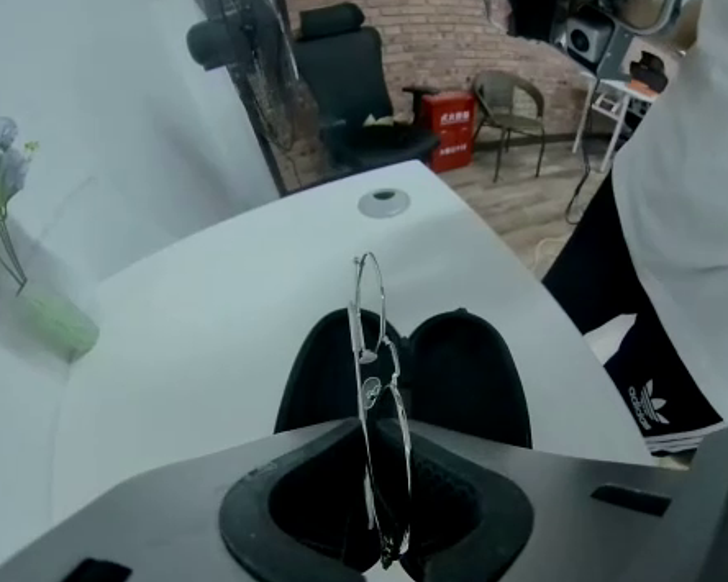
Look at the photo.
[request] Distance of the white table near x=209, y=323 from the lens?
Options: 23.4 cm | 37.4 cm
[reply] 23.4 cm
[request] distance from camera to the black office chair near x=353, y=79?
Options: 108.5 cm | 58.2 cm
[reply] 108.5 cm
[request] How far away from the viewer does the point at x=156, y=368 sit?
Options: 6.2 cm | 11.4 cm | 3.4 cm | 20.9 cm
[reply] 20.9 cm
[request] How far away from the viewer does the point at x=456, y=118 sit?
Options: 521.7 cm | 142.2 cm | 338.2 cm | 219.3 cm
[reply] 142.2 cm
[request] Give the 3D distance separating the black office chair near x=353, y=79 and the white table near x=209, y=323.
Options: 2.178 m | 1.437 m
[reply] 1.437 m
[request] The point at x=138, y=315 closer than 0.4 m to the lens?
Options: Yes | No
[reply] Yes
